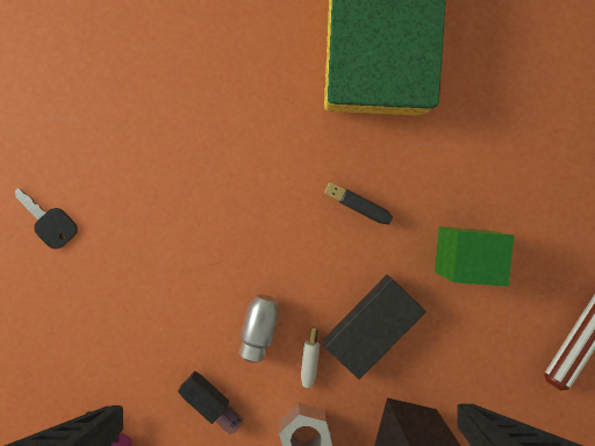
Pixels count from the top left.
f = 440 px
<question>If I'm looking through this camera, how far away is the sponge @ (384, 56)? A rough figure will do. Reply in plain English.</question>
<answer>About 262 millimeters from the camera.</answer>
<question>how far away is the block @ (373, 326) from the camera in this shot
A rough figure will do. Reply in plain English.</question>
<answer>The camera is 289 millimeters from the block @ (373, 326).</answer>
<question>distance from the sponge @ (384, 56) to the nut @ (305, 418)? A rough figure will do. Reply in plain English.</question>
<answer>It comes to 233 millimeters.</answer>
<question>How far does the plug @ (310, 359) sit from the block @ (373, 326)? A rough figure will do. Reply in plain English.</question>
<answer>I'd say 47 millimeters.</answer>
